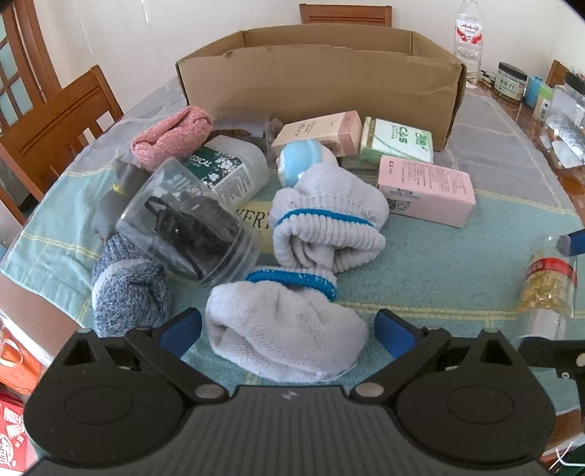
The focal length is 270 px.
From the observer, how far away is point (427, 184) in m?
0.181

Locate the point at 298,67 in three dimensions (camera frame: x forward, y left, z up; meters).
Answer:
(0.211, -0.008, 0.164)

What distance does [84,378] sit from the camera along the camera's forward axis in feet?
0.170

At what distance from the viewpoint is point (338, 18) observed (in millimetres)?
814

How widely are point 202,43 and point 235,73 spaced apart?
3.932ft

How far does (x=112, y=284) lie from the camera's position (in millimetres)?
133

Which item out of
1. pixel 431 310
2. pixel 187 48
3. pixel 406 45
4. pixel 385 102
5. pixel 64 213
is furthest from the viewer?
pixel 187 48

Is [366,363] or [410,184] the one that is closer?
[366,363]

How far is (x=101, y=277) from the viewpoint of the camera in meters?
0.142

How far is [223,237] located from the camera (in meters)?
0.145

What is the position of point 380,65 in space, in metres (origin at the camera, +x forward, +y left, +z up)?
(0.193, -0.081, 0.160)

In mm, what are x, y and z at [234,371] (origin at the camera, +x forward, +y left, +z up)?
(143, 31, -71)

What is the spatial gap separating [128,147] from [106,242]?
0.219 m

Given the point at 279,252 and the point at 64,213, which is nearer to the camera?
the point at 279,252

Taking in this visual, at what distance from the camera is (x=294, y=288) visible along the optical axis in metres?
0.147

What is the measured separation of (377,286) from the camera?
16.7 centimetres

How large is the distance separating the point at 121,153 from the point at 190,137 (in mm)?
222

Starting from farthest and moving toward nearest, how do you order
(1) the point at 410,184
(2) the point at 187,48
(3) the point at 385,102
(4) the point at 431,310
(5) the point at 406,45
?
(2) the point at 187,48 > (5) the point at 406,45 > (3) the point at 385,102 > (1) the point at 410,184 > (4) the point at 431,310

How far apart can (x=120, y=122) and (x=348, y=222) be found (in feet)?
1.641

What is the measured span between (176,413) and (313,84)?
0.860 ft

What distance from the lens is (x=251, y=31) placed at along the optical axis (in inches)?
13.61

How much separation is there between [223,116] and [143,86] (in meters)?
1.490

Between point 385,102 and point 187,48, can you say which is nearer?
point 385,102
